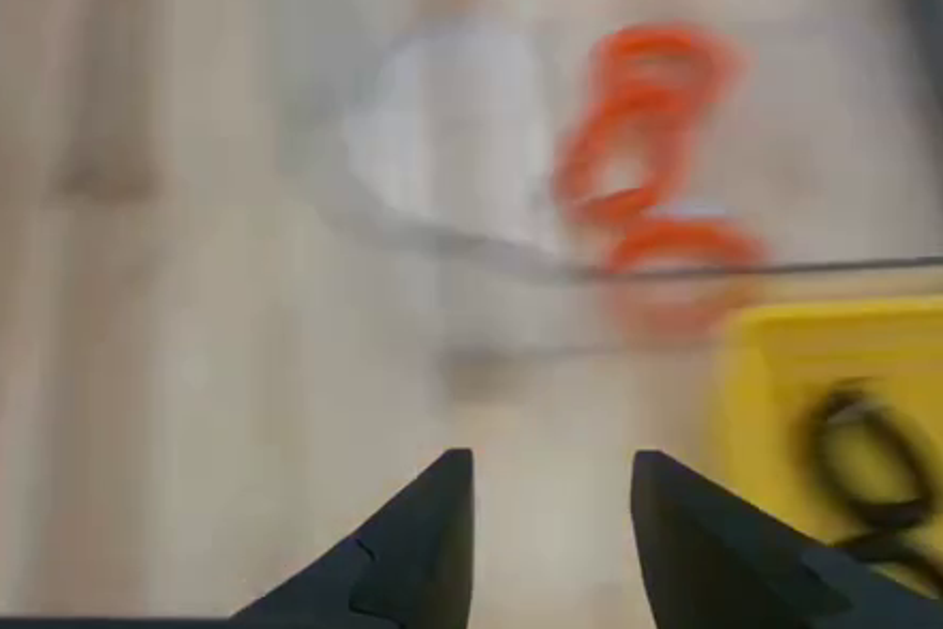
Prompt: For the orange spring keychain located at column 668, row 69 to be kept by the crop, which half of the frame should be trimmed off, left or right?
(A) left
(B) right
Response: A

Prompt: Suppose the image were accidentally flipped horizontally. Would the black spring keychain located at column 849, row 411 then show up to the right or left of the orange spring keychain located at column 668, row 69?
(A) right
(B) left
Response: B

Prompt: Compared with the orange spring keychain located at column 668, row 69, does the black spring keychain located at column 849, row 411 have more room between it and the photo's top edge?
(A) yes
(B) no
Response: A

